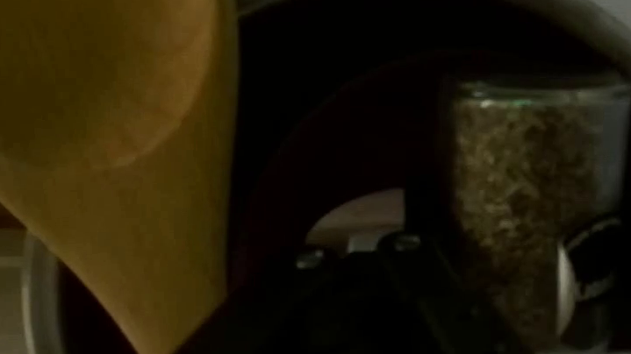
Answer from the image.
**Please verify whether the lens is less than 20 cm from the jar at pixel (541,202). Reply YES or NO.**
YES

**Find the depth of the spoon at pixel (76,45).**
Approximately 14.1 cm.

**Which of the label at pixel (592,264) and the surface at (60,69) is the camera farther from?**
I'd go with the surface at (60,69).

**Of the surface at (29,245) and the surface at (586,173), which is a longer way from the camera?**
My answer is the surface at (29,245).

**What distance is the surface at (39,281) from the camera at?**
It's about 16.0 cm away.

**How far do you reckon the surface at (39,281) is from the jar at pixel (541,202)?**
roughly 11.5 cm

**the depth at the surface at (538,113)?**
11.9 cm.

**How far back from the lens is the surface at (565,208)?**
It's 12.3 cm away.

